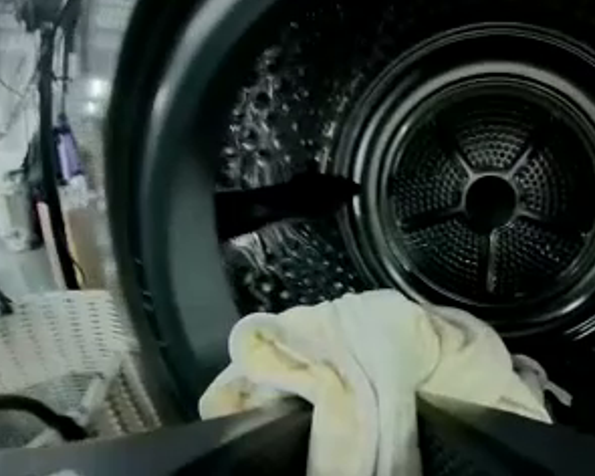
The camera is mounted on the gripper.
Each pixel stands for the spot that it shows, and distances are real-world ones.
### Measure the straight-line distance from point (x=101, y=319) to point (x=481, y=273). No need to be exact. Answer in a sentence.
It comes to 62 centimetres.

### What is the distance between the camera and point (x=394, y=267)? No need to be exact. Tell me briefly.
Depth: 52 centimetres.

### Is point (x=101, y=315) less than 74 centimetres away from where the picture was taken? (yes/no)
yes

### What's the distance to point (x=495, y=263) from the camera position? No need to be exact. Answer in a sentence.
The camera is 43 centimetres from point (x=495, y=263).

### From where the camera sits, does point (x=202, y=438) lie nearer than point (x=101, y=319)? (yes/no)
yes

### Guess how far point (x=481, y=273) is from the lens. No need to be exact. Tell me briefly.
About 45 centimetres from the camera.

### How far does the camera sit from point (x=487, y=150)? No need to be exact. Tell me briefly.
Roughly 41 centimetres.

